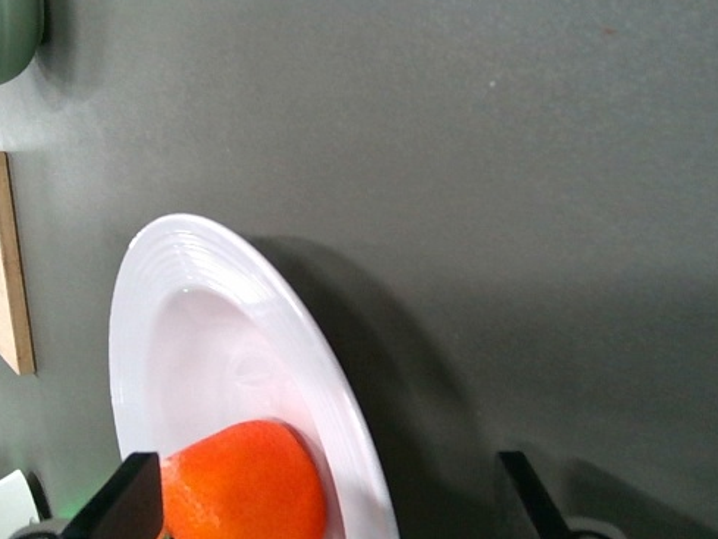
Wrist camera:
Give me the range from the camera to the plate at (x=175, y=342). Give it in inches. 10.7 inches
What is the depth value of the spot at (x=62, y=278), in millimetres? 481 millimetres
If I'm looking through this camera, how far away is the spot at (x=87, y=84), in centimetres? 36.9 centimetres
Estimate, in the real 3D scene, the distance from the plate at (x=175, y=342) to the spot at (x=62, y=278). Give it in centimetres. 26.8 centimetres
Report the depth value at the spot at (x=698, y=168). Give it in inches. 4.7 inches
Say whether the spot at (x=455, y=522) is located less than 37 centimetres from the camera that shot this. yes
